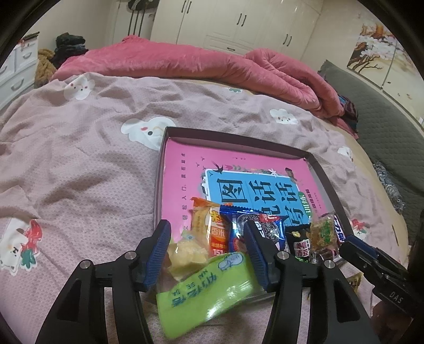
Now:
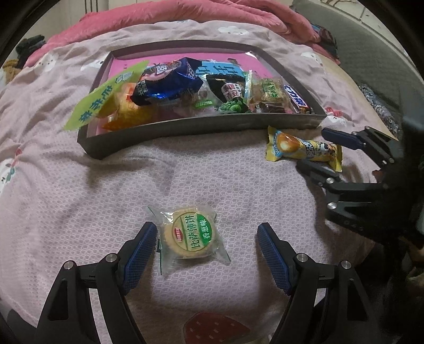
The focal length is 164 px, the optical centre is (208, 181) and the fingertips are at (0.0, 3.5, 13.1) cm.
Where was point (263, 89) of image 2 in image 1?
[320, 233]
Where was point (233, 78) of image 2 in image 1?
[304, 228]
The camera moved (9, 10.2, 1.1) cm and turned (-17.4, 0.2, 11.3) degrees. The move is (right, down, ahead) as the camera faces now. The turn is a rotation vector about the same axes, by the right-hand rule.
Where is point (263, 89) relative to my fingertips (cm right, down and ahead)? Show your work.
Same point in image 1: (320, 233)
Lens distortion: too large to triangulate
Depth by eye ≈ 17.4 cm
Right of the camera ≈ 6.8 cm
Down from the camera ≈ -11.6 cm
From the fingertips = (right, down, depth) − fingertips = (6.8, -11.6, 17.4) − (0.0, 3.5, 13.1) = (6.8, -15.1, 4.3) cm
Would closing now pinch that exact spot? no
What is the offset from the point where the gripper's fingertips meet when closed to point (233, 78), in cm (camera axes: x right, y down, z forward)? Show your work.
Same point in image 1: (304, 228)
Lens distortion: too large to triangulate
Depth by eye ≈ 16.4 cm
Right of the camera ≈ 3.0 cm
Down from the camera ≈ -12.1 cm
From the fingertips = (right, down, depth) − fingertips = (3.0, -12.1, 16.4) − (0.0, 3.5, 13.1) = (3.0, -15.6, 3.3) cm
Would closing now pinch that exact spot? no
